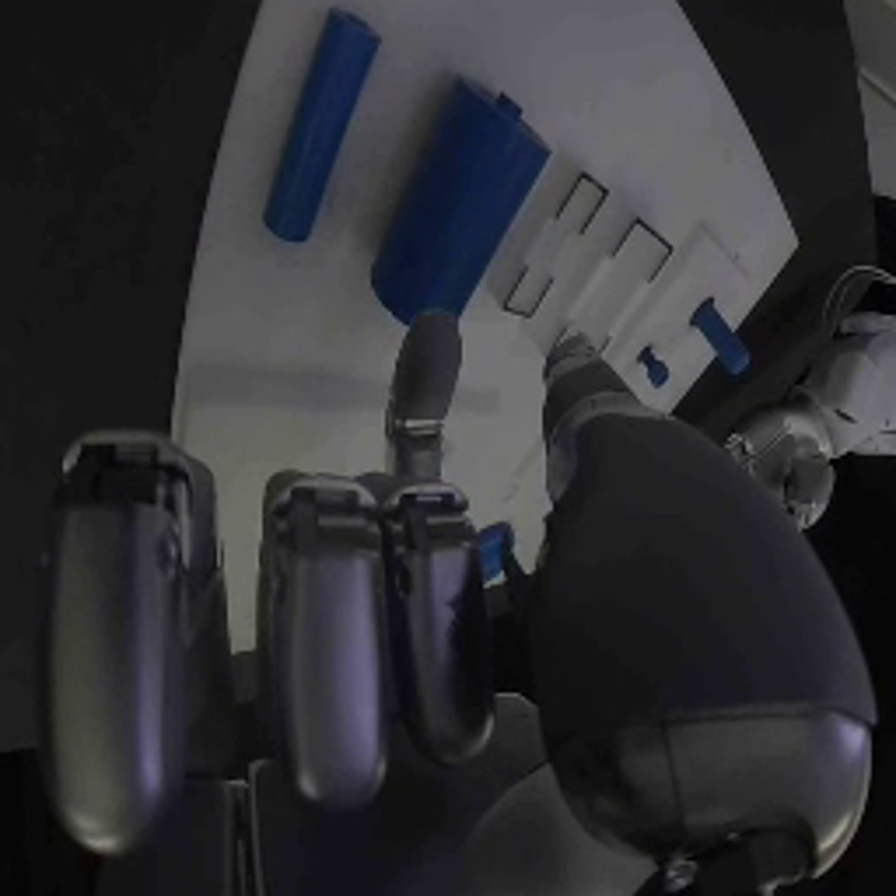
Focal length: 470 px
How wide does the hand have to open to take the thick cylinder at (x=456, y=187)? Roughly is fine. Answer in a sentence.
=> From the image, the width of the thick cylinder at (x=456, y=187) is estimated at 3 centimeters.
Tell me the distance from the viewpoint to the thick cylinder at (x=456, y=187). Roughly is fine. Answer in a sentence.
=> The camera's distance to the thick cylinder at (x=456, y=187) comes out to 12 centimeters.
